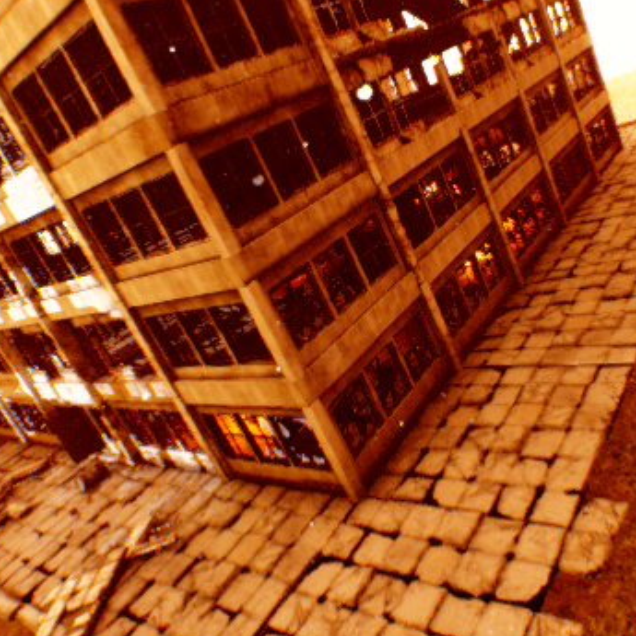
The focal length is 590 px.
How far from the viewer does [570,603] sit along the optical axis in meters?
9.27

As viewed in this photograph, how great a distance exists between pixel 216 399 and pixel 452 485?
6229 mm

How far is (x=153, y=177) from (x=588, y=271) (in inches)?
545

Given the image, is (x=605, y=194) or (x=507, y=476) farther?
(x=605, y=194)

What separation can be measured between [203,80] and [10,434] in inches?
956

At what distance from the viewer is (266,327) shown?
41.0ft

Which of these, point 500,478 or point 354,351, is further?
point 354,351

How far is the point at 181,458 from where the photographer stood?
19.3m

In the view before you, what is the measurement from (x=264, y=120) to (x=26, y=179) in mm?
6878

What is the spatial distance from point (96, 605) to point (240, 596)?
3955 mm

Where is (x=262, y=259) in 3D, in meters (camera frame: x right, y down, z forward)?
(-1.09, -1.28, 12.46)

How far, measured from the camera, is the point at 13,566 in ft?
62.4

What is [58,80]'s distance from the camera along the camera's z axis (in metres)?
17.7

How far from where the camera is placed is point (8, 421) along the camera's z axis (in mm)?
29744

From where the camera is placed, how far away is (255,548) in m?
14.3

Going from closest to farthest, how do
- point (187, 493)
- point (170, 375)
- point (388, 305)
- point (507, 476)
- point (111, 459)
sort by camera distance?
1. point (507, 476)
2. point (388, 305)
3. point (170, 375)
4. point (187, 493)
5. point (111, 459)

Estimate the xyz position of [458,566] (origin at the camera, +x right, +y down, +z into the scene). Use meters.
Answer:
(2.55, 4.37, 10.73)

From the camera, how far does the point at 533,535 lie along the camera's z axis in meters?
10.6

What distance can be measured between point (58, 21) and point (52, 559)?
47.3 feet

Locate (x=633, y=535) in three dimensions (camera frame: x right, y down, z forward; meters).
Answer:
(5.30, 3.61, 9.68)

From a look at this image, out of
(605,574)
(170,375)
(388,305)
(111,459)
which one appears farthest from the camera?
(111,459)

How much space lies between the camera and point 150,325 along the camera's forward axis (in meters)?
15.9

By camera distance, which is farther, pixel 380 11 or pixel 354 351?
pixel 380 11
